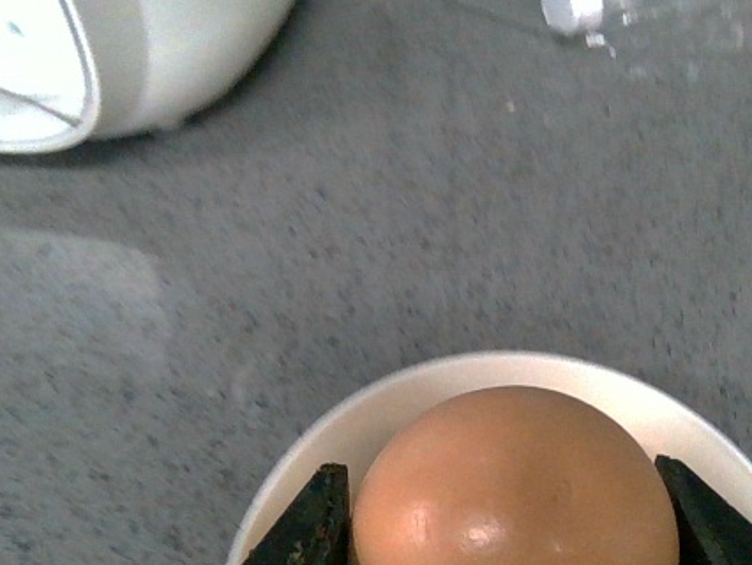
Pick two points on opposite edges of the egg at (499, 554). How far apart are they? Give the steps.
Actual span ≈ 3.9 cm
Edges: (352, 554), (676, 554)
Span in pixels = 676 − 352 = 324 px
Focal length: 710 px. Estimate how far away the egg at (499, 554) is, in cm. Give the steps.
Depth = focal length × actual span / span in pixels = 710 × 3.9 / 324 = 8.5 cm
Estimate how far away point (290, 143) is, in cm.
29.8
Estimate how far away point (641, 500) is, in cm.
8.4
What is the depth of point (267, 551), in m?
0.08
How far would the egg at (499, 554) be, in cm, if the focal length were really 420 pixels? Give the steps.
Depth = focal length × actual span / span in pixels = 420 × 3.9 / 324 = 5.1 cm
